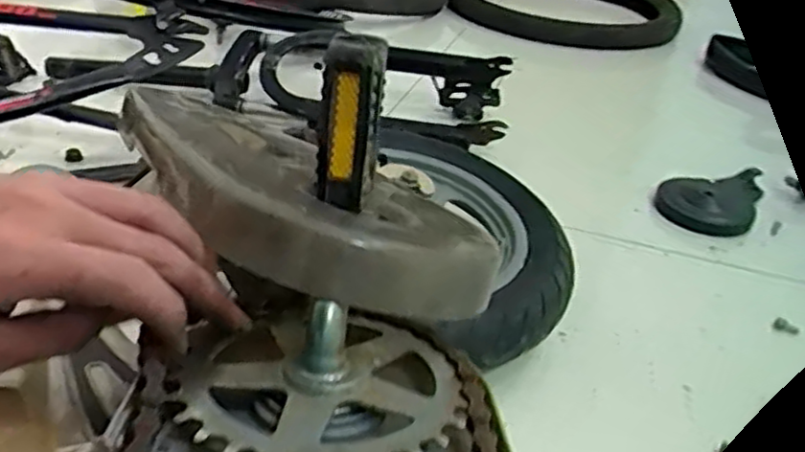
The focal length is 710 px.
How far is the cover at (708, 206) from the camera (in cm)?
84.0
